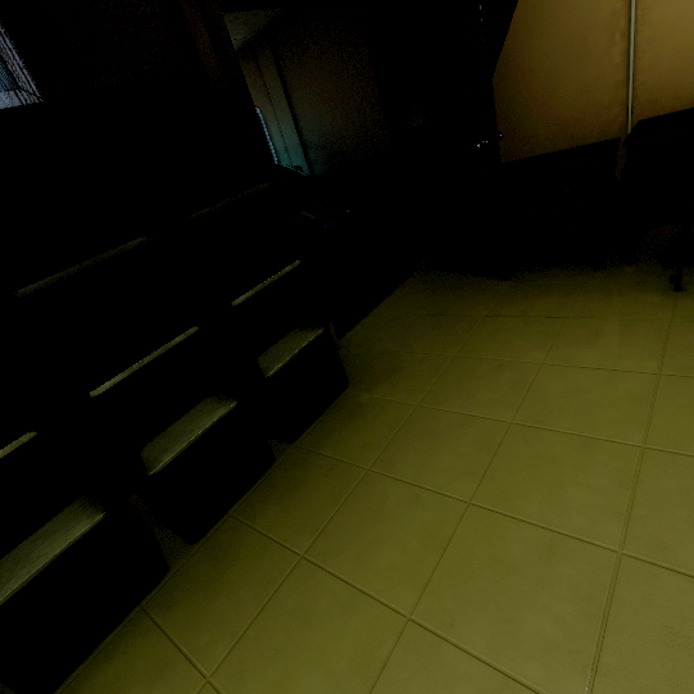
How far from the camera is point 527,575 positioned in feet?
4.35

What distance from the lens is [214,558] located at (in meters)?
1.74

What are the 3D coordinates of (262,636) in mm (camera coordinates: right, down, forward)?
(-299, 1023, 1389)

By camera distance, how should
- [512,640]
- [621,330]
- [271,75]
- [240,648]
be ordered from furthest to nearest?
[271,75], [621,330], [240,648], [512,640]

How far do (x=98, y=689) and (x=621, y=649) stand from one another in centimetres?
171

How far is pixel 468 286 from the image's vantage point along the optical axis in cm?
339

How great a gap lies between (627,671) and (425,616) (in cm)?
54

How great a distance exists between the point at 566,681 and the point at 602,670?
0.10 metres

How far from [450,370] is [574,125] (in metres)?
2.16

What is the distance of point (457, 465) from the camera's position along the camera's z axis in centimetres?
181

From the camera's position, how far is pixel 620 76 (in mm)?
2870

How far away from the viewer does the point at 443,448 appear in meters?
1.93

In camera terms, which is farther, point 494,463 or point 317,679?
point 494,463

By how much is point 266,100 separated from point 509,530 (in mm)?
7081

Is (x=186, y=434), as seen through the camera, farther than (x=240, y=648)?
Yes

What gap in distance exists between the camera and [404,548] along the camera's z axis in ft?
5.03

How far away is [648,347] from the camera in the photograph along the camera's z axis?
213 centimetres

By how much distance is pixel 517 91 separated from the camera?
3.23 metres

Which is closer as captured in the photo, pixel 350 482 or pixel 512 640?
pixel 512 640

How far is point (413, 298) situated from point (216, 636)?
2.76 meters

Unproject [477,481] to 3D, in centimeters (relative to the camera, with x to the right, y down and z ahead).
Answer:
(54, 57, 171)

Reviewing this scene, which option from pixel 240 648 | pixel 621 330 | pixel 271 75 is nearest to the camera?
pixel 240 648

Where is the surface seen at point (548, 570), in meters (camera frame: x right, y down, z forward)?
(0.65, 0.73, 1.32)
